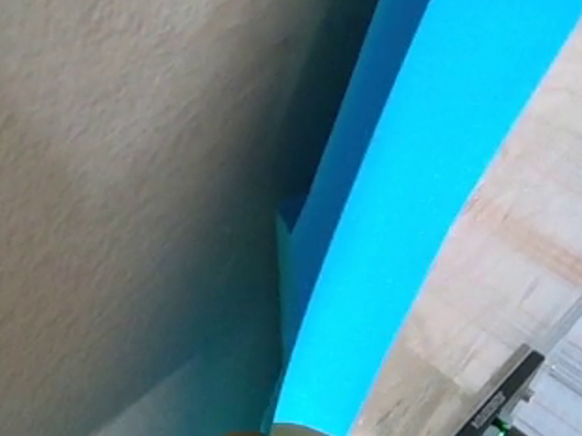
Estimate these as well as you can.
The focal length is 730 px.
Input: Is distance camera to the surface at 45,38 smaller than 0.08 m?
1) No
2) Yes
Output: 2)
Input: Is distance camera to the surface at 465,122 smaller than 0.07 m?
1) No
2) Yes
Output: 1)
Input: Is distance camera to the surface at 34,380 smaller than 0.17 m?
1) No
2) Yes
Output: 2)
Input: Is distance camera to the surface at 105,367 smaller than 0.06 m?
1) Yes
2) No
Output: 2)
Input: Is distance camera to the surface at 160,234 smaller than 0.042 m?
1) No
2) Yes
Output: 1)
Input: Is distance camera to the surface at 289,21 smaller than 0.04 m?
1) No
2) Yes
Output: 1)
